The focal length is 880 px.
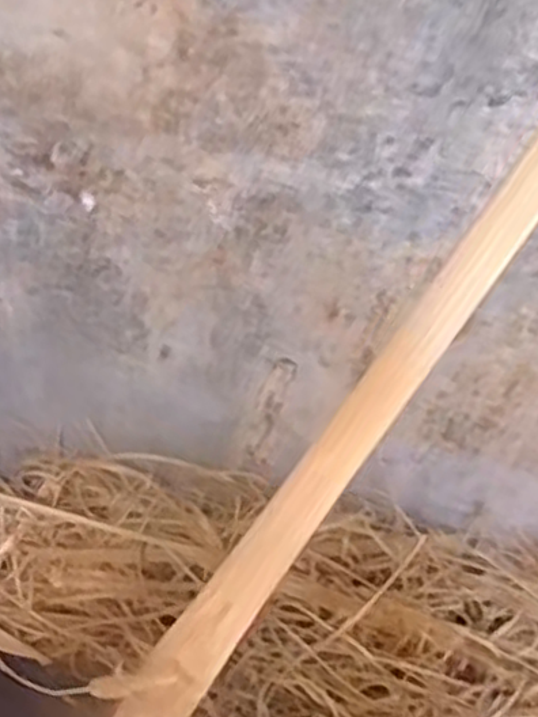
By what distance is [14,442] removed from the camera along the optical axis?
0.997 meters

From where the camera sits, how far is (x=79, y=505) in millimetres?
978

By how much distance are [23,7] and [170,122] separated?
5.05 inches

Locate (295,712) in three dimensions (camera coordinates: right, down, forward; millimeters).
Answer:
(25, 355, 879)

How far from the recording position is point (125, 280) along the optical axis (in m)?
0.779

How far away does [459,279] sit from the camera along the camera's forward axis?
28.7 centimetres

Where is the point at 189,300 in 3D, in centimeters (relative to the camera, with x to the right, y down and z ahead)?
(-7.3, -5.0, 78.6)

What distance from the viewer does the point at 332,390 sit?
81.5 centimetres

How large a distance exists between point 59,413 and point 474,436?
424mm

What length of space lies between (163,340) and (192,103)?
0.250m

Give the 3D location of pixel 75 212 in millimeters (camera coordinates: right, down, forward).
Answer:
(-163, -122, 733)

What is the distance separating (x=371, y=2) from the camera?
1.867 ft

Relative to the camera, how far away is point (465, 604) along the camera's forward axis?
911 millimetres

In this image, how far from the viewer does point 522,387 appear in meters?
0.776

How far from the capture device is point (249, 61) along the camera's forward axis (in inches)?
24.00
